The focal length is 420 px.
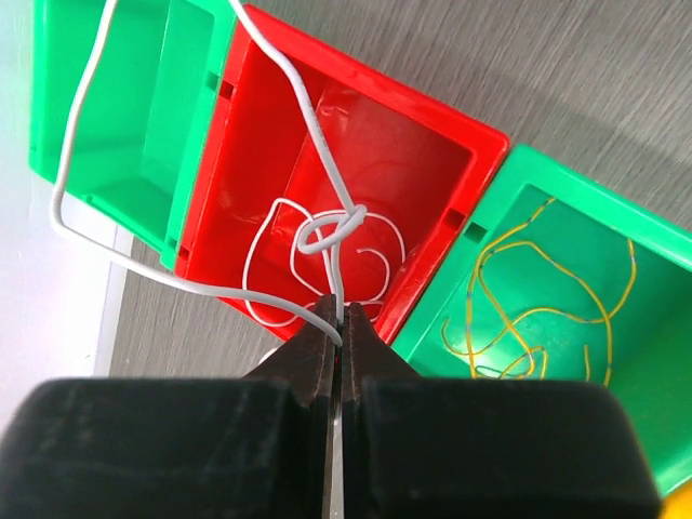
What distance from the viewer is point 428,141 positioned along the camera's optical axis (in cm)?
23.1

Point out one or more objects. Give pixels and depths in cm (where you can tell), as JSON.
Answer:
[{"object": "red plastic bin", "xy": [400, 142], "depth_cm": 23.7}, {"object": "thin white curly cable", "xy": [248, 260]}]

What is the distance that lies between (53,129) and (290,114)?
0.477 ft

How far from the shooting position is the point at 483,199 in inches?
6.09

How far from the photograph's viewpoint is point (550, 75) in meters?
0.202

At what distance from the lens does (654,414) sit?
0.599ft

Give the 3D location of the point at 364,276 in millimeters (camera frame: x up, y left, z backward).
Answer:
(-11, -11, -273)

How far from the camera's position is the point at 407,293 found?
0.181 meters

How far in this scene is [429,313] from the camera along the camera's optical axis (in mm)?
179

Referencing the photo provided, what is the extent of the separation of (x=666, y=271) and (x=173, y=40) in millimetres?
317

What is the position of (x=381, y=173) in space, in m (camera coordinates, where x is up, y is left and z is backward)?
(0.050, -0.020, -0.248)

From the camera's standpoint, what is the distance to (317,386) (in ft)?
0.247

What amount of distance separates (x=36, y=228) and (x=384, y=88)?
0.977 ft

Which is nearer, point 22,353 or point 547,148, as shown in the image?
point 547,148

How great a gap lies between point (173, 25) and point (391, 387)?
0.311 meters

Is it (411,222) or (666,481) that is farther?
(411,222)

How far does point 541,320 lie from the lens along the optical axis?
23.6 centimetres

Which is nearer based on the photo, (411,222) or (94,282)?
(411,222)
